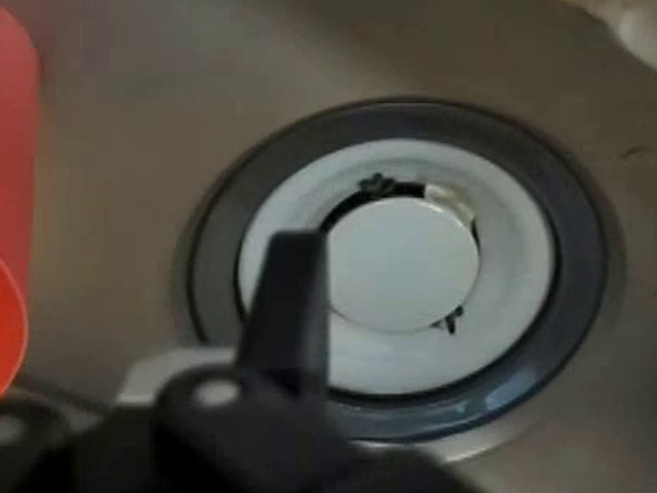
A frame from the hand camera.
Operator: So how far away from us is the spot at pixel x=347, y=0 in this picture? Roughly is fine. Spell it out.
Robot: forty-five centimetres
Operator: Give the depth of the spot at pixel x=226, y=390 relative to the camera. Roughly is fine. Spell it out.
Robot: twelve centimetres
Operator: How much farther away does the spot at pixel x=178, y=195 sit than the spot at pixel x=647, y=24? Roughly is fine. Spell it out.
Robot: twenty-five centimetres
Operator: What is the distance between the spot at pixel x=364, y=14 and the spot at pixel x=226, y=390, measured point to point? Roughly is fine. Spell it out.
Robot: thirty-six centimetres
